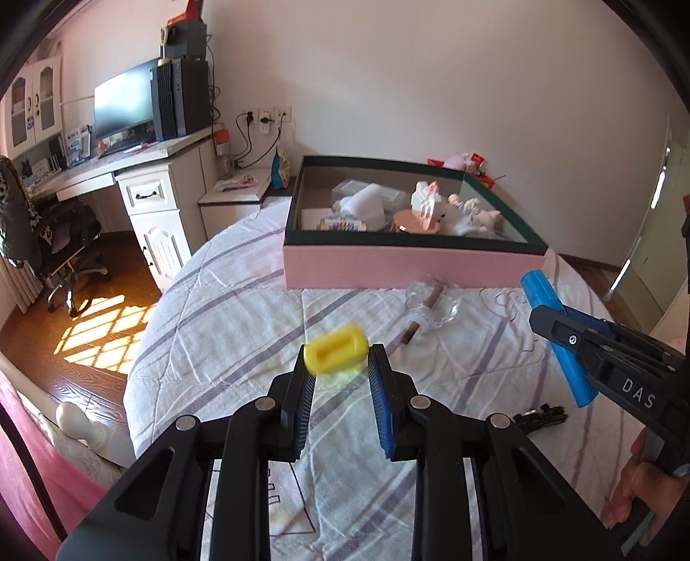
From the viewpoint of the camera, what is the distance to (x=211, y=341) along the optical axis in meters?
0.183

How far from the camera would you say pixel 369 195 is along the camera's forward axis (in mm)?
274

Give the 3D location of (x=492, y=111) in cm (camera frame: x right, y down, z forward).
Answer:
(84.8, -95.3, 105.8)

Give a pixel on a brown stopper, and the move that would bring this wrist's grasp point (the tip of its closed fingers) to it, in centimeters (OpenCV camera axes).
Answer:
(410, 332), offset (5.4, 0.2, 6.3)

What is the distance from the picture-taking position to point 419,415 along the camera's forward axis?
0.070 m

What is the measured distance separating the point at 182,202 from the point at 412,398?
1.111 metres

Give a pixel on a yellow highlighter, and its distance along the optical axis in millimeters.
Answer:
(337, 355), 113 millimeters

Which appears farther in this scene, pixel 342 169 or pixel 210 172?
pixel 210 172

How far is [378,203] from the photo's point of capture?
0.277m

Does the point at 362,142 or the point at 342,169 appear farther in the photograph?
the point at 362,142

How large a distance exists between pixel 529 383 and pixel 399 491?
13.7 centimetres

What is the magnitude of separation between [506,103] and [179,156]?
5.426ft

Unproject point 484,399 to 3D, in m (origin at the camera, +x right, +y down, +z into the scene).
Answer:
(0.106, 0.084, 0.159)

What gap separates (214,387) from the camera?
0.155m

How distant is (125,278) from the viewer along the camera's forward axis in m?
1.233

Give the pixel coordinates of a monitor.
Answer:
(125, 108)

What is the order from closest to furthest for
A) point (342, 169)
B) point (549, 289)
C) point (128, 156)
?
point (549, 289)
point (342, 169)
point (128, 156)

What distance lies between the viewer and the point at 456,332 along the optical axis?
20.7 cm

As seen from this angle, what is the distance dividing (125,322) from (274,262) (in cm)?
127.8

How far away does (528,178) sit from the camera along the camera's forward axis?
4.235ft
